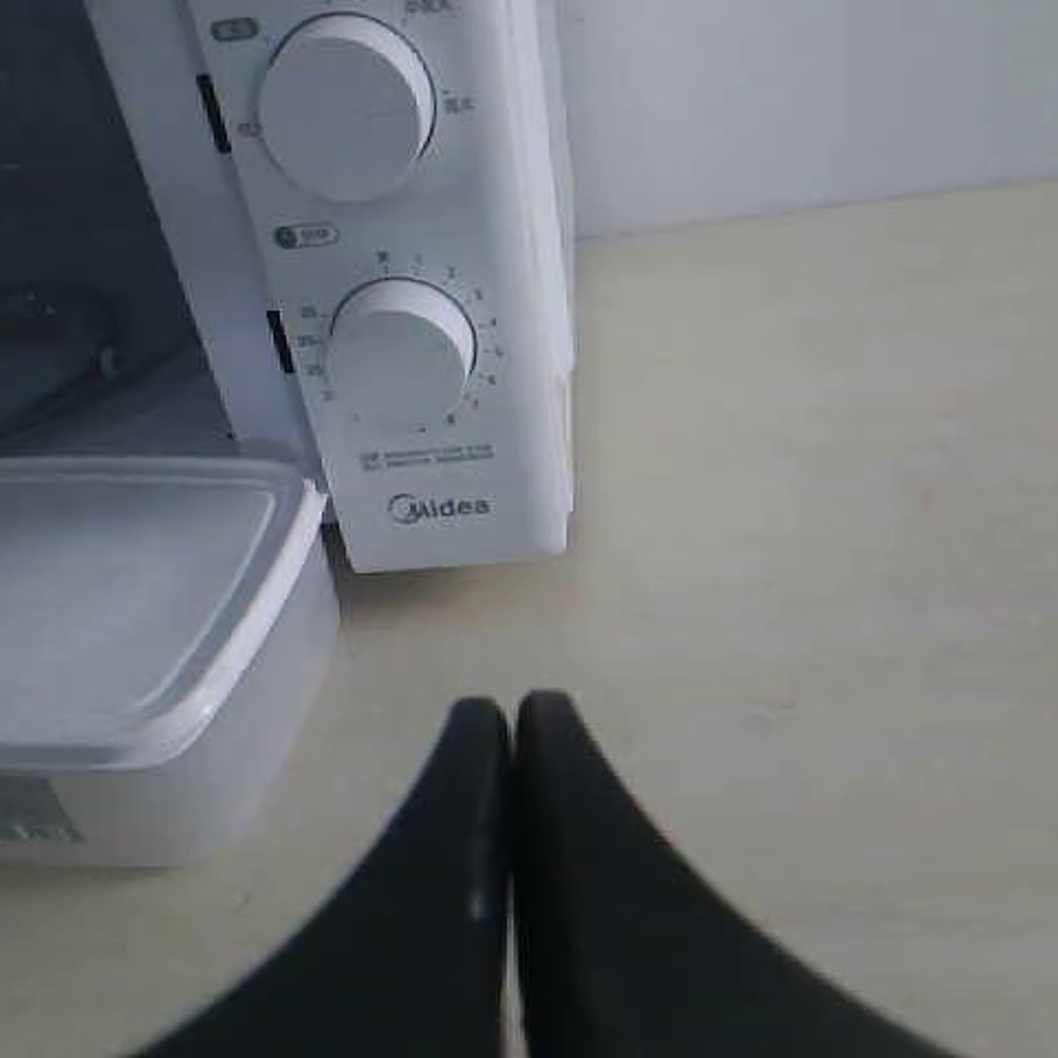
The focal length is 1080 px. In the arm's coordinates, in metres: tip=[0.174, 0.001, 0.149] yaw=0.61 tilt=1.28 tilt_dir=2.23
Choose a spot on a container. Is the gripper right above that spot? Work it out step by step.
Container: pixel (54, 640)
Going straight down, the gripper lands: below the picture
Gap right in the picture ≈ -0.148 m
Gap up in the picture ≈ 0.151 m
Picture right, in the arm's axes = (cos(yaw), sin(yaw)) = (cos(0.61), sin(0.61)) = (0.820, 0.573)
Picture up, in the arm's axes = (-sin(yaw), cos(yaw)) = (-0.573, 0.820)
Move = gap right × picture right + gap up × picture up = -0.148 × (0.820, 0.573) + 0.151 × (-0.573, 0.820) = (-0.208, 0.039) m
Target = tip + move = (0.174, 0.001) + (-0.208, 0.039) = (-0.034, 0.040) m
Length of the move = √((-0.208)² + 0.039²) = 0.212 m
Lined up (within 0.02 m)? 0.212 ≥ 0.02, so no
